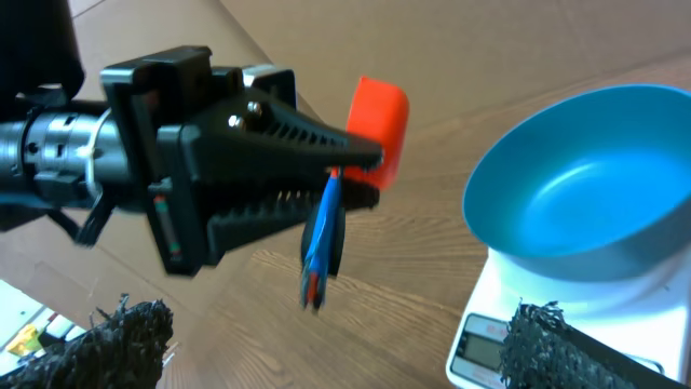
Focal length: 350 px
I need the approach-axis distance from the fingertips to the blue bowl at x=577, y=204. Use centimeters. 20.3 centimetres
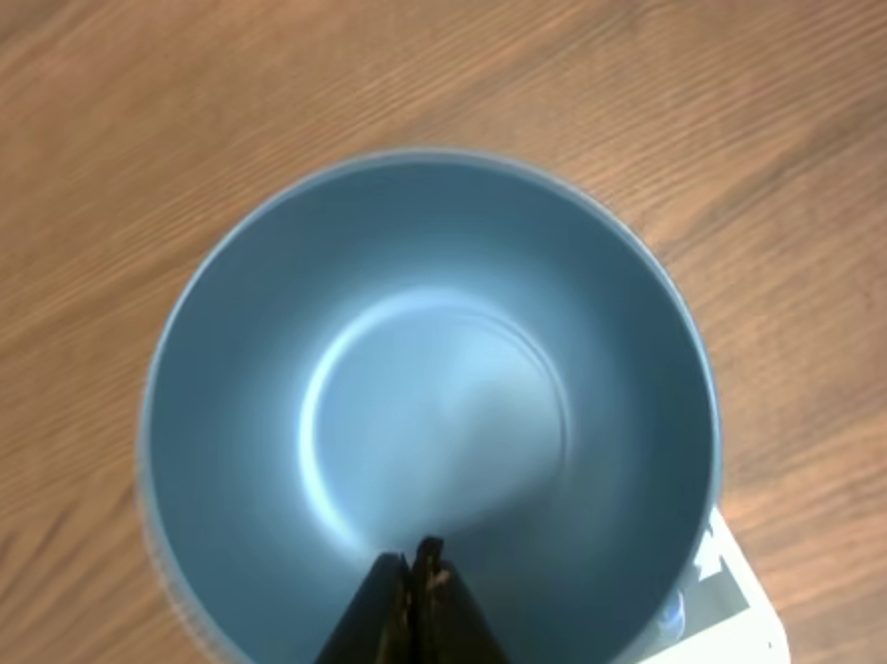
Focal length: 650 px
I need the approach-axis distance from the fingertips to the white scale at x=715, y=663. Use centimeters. 9.7 centimetres
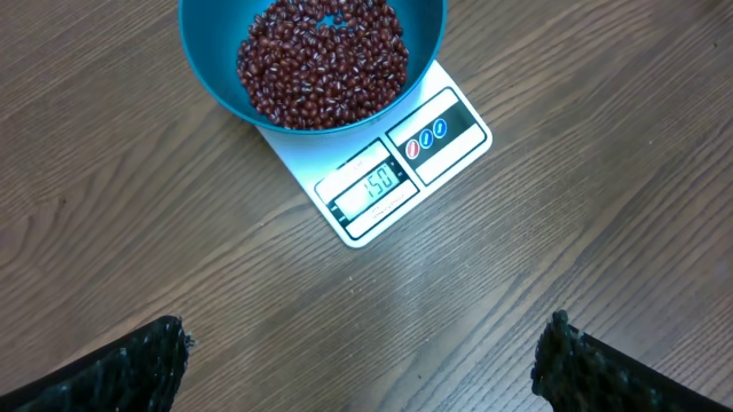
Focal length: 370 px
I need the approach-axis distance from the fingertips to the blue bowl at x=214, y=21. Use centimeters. 21.7 centimetres
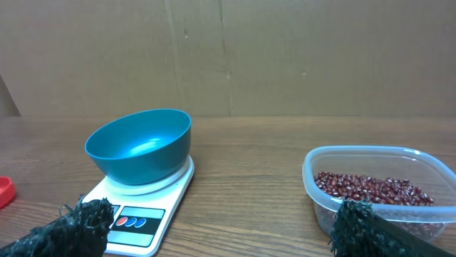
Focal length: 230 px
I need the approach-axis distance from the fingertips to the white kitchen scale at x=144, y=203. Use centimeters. 18.8 centimetres
